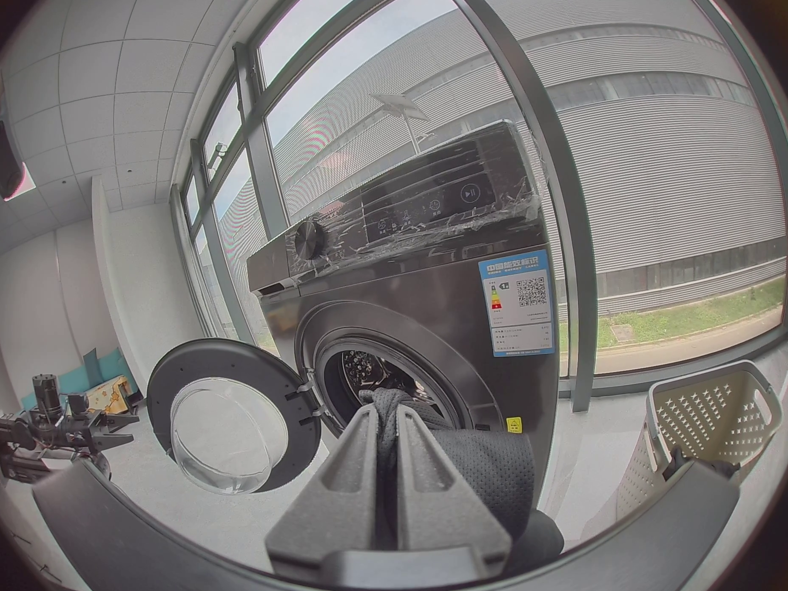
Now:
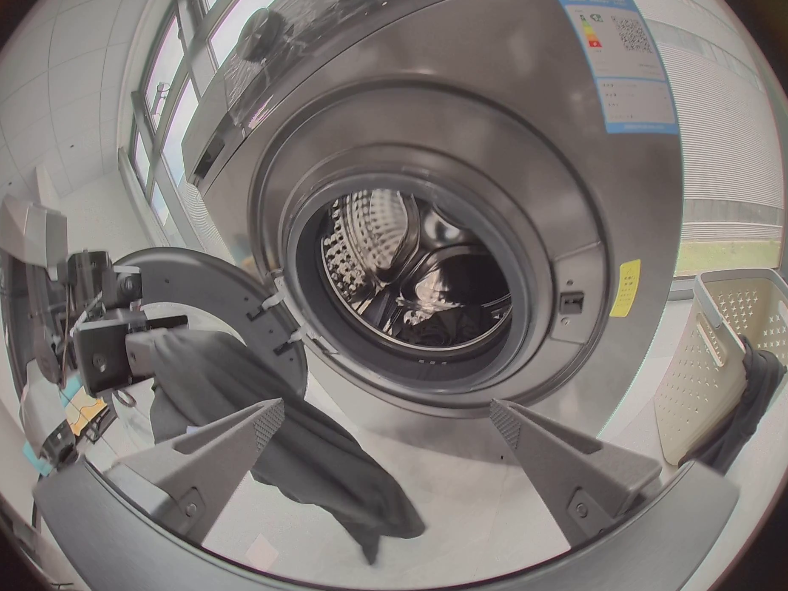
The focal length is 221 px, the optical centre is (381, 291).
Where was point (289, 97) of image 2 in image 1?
[328, 290]
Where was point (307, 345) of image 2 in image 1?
[323, 419]
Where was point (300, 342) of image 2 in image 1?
[319, 417]
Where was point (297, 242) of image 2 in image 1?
[326, 362]
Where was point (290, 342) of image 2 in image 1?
[312, 416]
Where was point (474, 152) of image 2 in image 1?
[423, 351]
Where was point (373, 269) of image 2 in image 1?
[382, 360]
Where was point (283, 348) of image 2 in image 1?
[306, 420]
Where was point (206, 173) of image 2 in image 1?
[267, 294]
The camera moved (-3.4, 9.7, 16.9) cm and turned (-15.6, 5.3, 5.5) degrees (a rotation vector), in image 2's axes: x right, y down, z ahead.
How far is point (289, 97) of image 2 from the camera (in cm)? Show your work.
Match in image 1: (328, 290)
Lens distortion: too large to triangulate
Depth by eye: about 15.4 cm
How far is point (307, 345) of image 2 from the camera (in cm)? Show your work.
Match in image 1: (323, 419)
Lens distortion: too large to triangulate
Depth by eye: about 41.4 cm
